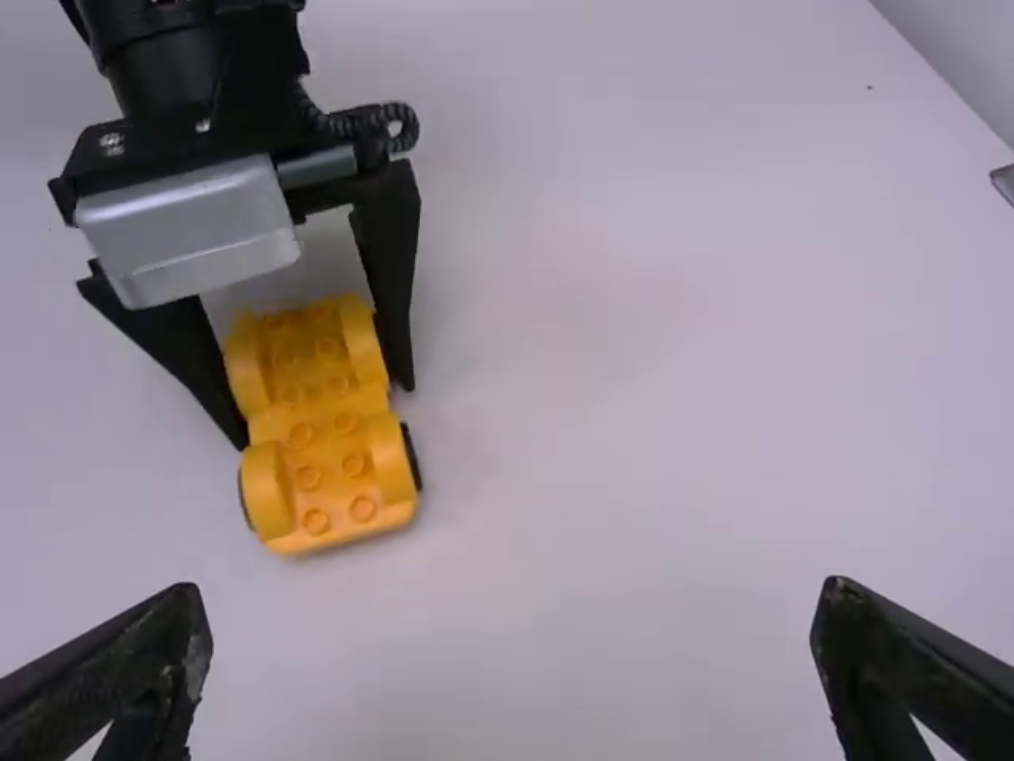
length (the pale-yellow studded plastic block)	0.090 m
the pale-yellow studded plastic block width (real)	0.050 m
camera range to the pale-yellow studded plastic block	0.216 m
